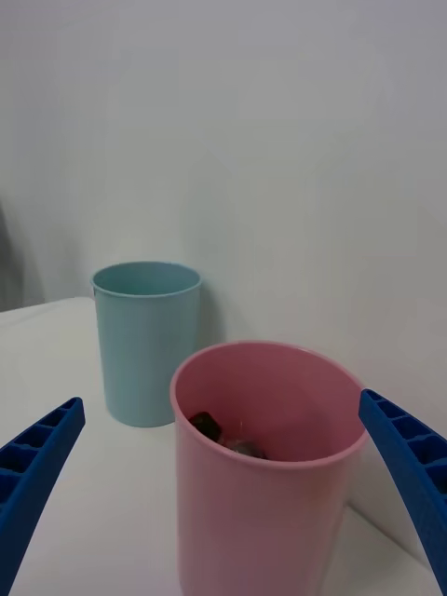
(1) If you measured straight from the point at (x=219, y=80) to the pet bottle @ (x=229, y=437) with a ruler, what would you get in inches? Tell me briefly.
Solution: I get 18.0 inches.
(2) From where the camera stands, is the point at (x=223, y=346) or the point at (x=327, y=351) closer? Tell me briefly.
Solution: The point at (x=223, y=346) is nearer the lens.
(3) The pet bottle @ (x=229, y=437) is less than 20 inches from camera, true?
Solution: Yes.
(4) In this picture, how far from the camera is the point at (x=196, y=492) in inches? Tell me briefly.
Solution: About 10.8 inches from the camera.
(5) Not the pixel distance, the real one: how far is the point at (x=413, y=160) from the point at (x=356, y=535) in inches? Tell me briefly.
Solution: My estimate is 16.1 inches.
